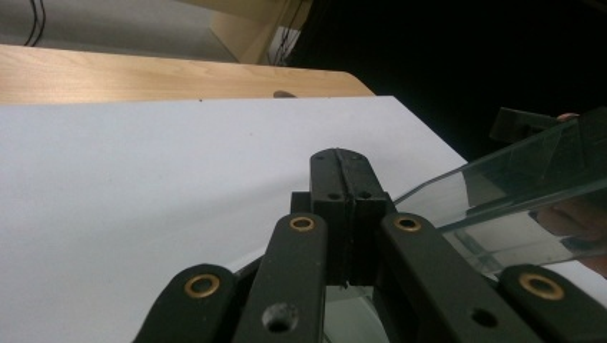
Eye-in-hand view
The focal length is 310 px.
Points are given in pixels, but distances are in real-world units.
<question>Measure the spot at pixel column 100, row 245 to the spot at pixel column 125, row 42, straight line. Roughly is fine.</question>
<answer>~172 cm.</answer>
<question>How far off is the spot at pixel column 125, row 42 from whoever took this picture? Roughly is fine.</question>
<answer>~153 cm.</answer>
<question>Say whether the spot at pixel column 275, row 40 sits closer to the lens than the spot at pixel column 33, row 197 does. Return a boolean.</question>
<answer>False</answer>
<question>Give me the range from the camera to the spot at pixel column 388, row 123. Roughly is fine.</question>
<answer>~47 cm.</answer>
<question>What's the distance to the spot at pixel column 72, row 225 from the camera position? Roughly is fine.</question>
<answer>~16 cm.</answer>
